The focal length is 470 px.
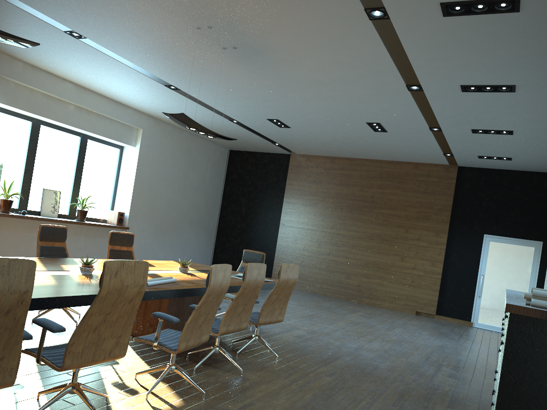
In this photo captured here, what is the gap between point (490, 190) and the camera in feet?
36.2

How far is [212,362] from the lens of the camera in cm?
497

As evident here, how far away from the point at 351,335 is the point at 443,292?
4.61 metres

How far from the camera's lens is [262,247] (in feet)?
44.4

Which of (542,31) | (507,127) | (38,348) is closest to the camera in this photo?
(38,348)

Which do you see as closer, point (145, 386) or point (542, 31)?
point (145, 386)

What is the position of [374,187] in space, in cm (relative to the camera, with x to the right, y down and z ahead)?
(260, -102, 1214)

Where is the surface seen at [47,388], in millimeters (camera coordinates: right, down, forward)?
(-1736, 1240, 3631)

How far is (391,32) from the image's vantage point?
16.3ft

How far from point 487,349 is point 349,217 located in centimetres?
504

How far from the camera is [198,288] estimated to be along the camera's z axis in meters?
4.67

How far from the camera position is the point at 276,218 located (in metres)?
13.4

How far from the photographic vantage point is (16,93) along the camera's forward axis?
8.32m

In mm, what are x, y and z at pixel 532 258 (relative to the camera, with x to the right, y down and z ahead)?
(5778, 710, 10564)

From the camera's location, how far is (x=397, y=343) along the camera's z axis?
7609mm

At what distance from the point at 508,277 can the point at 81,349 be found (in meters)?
10.1

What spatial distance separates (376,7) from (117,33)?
3.51m

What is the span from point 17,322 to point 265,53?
469 cm

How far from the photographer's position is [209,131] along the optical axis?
18.7 feet

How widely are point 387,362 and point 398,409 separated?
1805 mm

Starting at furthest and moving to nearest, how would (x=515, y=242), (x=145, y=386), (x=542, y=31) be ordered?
(x=515, y=242) > (x=542, y=31) > (x=145, y=386)

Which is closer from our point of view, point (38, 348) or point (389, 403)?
point (38, 348)
